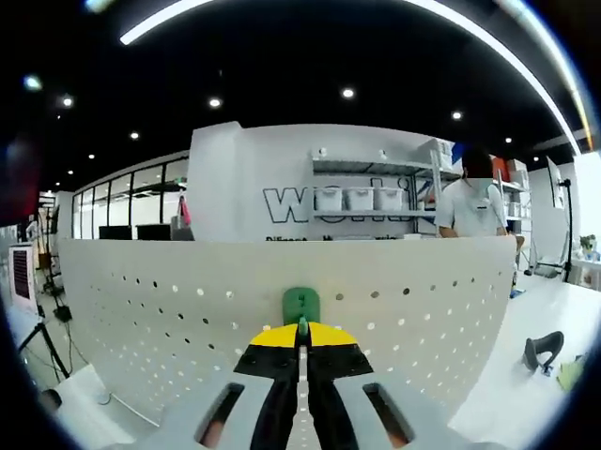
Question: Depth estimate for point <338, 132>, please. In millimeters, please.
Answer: 2517

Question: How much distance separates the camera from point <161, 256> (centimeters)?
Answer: 13.2

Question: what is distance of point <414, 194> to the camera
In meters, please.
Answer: 2.465

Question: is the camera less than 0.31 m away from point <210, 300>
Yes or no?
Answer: yes

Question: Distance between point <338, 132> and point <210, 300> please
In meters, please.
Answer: 2.847

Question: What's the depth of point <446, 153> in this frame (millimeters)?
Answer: 1991

